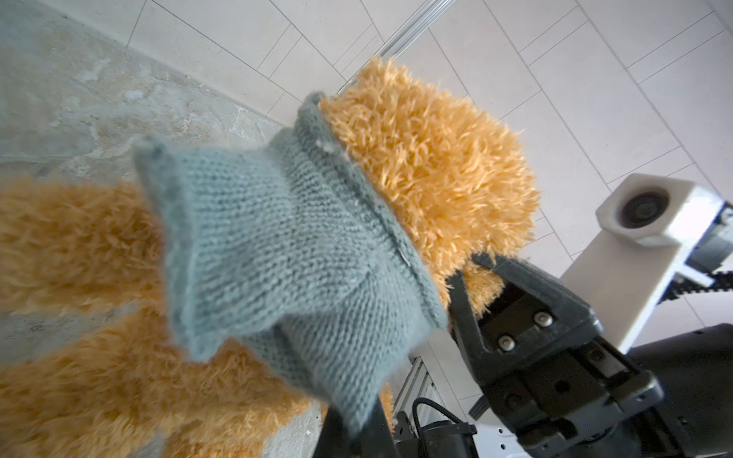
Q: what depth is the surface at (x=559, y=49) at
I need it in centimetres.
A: about 56.0 cm
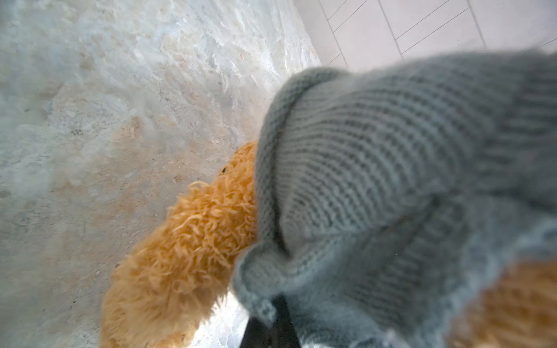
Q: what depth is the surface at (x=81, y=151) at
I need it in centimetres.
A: about 16.0 cm
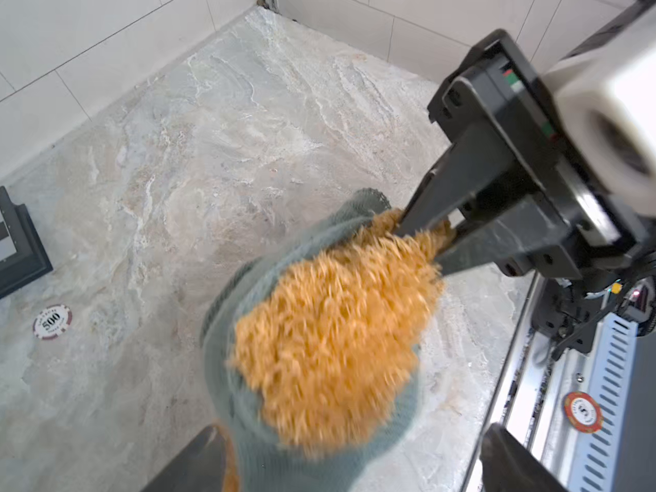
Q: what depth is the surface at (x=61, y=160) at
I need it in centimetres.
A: about 55.7 cm
